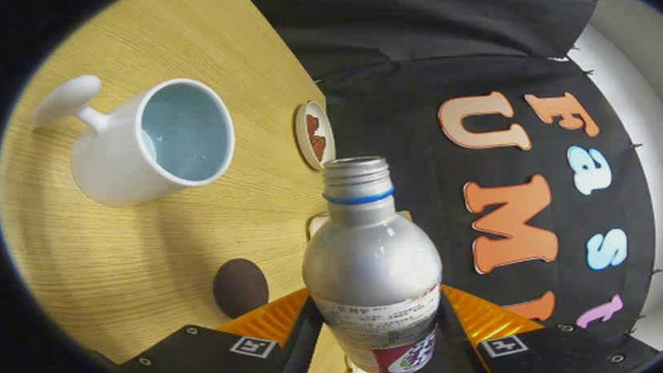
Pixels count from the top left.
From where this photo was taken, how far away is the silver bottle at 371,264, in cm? Around 9.7 centimetres
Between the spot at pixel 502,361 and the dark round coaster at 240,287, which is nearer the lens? The spot at pixel 502,361
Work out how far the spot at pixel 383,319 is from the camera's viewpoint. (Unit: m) Around 0.097 metres
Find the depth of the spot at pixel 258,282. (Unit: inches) Around 13.5 inches
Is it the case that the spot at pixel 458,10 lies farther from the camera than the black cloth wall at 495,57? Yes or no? No
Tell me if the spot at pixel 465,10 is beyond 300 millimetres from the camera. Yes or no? Yes
